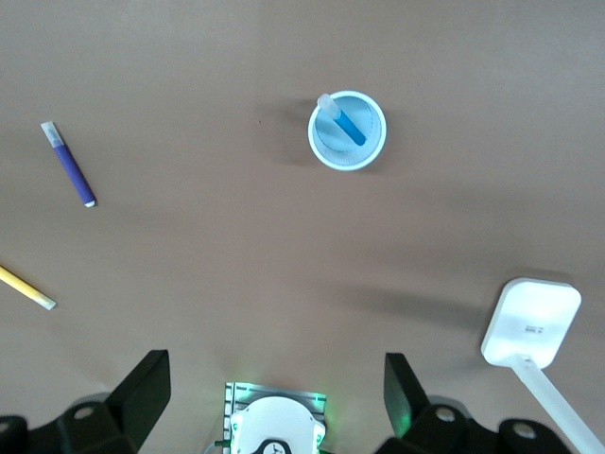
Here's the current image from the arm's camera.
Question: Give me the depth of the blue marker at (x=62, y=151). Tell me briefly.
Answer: 53.9 centimetres or so.

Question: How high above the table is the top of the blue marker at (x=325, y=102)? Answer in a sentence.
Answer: It reaches 10.8 centimetres.

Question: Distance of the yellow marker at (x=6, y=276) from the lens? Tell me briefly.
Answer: Looks like 62.6 centimetres.

